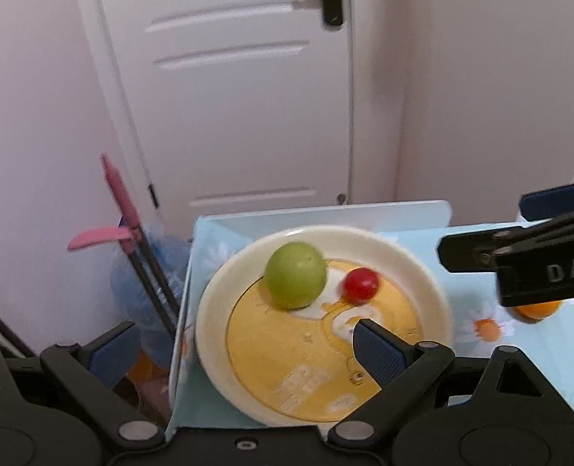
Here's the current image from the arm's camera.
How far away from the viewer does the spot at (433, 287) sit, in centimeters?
28.7 cm
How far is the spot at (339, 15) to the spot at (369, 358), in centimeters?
109.5 cm
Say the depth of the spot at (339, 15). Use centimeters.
96.1 cm
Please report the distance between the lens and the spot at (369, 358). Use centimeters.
12.9 cm
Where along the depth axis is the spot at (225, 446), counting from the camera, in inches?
2.2 in
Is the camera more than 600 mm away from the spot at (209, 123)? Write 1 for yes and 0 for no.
1
